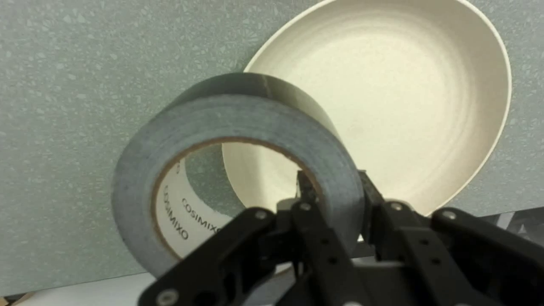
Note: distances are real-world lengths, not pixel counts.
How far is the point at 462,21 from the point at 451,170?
15.3 centimetres

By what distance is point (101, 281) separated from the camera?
39.5 cm

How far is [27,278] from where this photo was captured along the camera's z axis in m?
0.372

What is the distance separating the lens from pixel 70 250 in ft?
1.169

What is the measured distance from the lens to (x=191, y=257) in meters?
0.097

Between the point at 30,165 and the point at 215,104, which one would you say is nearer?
the point at 215,104

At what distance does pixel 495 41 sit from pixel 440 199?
168mm

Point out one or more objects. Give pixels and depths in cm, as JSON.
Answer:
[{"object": "round cream plate", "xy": [395, 98], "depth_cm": 29.1}, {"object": "speckled grey table", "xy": [63, 128], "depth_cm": 27.3}]

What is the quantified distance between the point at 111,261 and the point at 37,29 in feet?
0.871

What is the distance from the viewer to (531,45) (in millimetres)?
282

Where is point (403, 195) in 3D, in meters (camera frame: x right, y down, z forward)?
(0.147, 0.046, 0.352)

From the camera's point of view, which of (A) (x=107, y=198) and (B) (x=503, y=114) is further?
(A) (x=107, y=198)

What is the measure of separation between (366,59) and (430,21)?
0.176ft

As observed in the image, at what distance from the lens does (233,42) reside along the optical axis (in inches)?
9.83

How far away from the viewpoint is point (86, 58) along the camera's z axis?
243 millimetres

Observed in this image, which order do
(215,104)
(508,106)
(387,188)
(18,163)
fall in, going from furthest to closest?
1. (387,188)
2. (18,163)
3. (508,106)
4. (215,104)

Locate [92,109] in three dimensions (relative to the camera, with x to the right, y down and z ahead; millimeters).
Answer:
(-155, -38, 267)

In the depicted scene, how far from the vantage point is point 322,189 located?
5.36 inches
